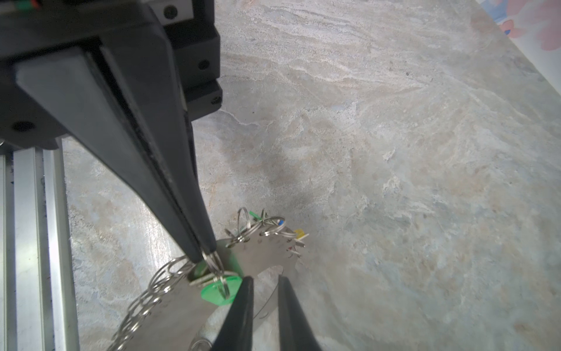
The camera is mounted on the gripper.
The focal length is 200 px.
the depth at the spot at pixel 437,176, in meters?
0.254
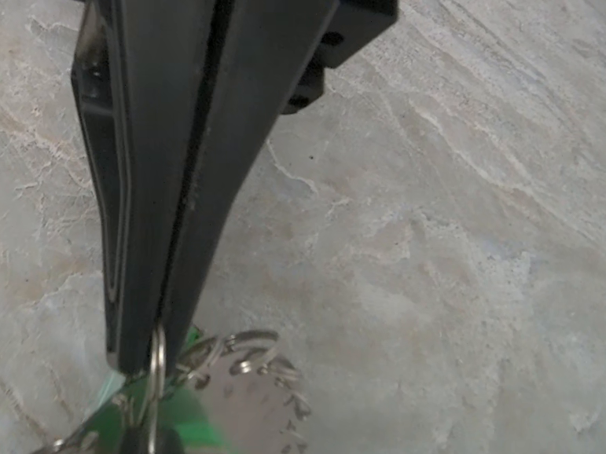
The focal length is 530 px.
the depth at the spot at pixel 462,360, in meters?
0.308
